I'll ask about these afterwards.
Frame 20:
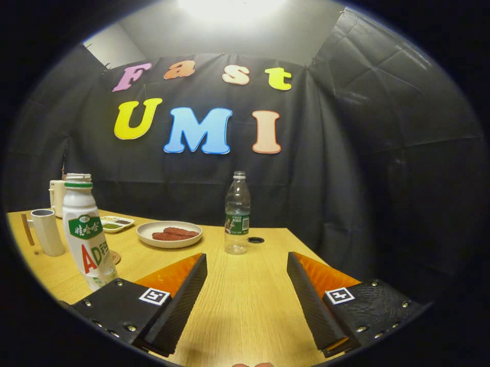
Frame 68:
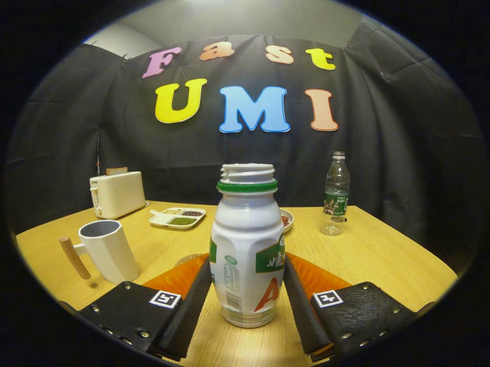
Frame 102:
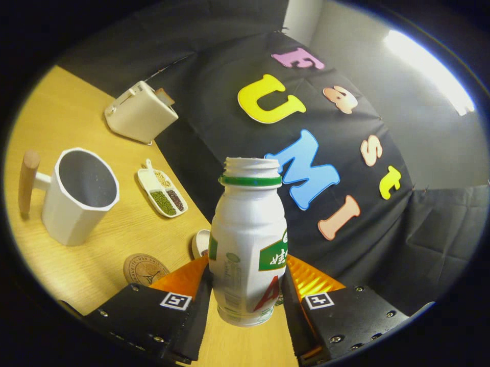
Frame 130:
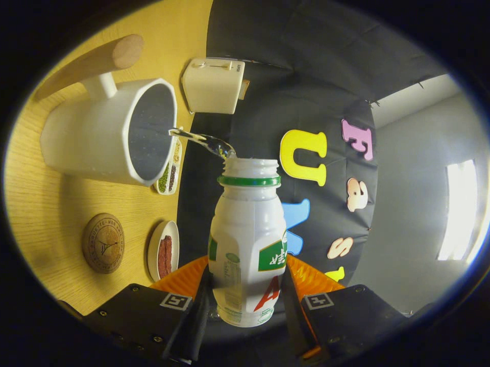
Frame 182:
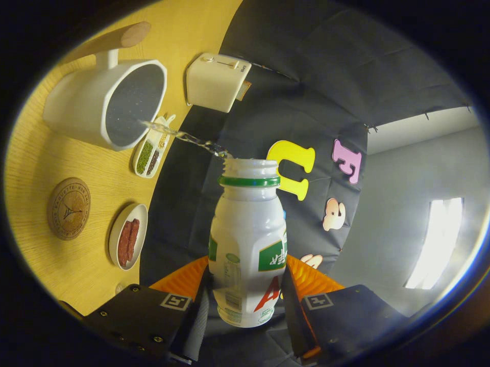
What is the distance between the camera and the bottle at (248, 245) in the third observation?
I'd estimate 3.5 inches.
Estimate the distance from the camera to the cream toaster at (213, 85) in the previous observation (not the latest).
About 15.2 inches.
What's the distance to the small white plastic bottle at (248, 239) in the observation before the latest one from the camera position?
Approximately 3.5 inches.
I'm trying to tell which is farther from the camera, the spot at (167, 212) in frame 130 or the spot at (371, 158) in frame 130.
I think the spot at (371, 158) in frame 130.
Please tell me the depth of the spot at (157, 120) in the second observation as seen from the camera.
The spot at (157, 120) in the second observation sits about 32.9 inches away.
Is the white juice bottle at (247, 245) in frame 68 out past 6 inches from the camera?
no
